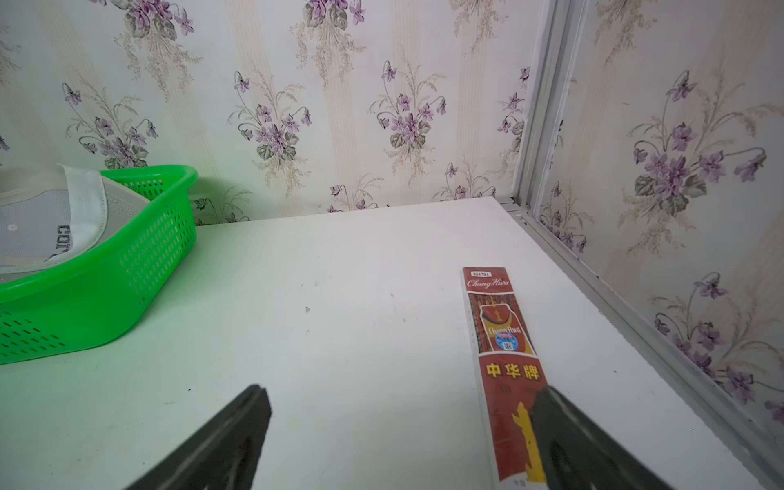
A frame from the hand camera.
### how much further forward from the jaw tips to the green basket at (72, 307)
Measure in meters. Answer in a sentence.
That'd be 0.115 m.

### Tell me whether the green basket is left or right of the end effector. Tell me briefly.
Easy: left.

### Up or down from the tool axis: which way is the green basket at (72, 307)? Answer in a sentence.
Go down.

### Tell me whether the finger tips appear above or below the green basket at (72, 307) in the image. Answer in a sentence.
In the image, the finger tips are below the green basket at (72, 307).

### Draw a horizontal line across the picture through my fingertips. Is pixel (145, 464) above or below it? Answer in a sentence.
In the picture, pixel (145, 464) is below the fingertips.

